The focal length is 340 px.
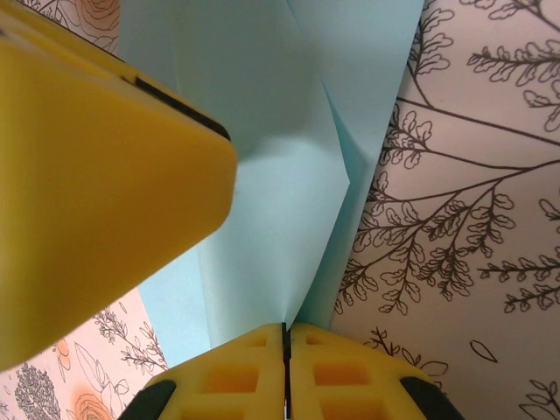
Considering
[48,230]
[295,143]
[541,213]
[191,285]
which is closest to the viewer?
[48,230]

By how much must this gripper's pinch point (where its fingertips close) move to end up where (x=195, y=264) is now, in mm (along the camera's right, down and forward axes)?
(-29, -18, 16)

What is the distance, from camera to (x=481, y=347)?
0.07 metres

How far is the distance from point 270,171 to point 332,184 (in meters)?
0.02

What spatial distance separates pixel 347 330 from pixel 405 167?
4.3 centimetres

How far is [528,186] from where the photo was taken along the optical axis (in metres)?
0.06

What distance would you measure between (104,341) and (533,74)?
0.17 meters

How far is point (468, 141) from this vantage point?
0.07 metres

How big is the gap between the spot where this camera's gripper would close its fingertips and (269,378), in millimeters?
30

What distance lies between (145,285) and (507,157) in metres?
0.12

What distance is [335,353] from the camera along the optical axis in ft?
0.24

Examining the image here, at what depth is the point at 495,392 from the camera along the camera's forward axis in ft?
0.23

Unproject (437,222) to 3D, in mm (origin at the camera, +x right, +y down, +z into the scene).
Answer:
(33, 3, 71)

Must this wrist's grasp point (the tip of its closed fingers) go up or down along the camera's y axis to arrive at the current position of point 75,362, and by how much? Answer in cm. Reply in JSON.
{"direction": "down", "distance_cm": 3.8}

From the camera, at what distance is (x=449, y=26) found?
6.5 cm

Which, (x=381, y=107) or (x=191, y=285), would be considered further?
(x=191, y=285)

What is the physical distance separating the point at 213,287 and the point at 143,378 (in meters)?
0.06

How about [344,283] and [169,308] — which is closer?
[344,283]

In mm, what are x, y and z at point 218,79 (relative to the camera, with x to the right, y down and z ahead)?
(-18, -36, 93)

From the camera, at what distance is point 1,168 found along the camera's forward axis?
1.17 inches

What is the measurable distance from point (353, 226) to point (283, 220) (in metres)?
0.02

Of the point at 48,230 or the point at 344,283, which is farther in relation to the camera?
the point at 344,283

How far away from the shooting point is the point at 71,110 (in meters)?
0.03

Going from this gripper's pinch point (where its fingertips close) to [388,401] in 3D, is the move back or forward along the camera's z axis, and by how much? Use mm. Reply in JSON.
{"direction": "back", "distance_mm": 37}

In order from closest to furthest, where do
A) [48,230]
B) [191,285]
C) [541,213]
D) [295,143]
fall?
[48,230] → [541,213] → [295,143] → [191,285]

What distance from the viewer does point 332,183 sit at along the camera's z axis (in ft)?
0.26

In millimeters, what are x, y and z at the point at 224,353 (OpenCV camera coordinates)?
(-12, 31, 73)
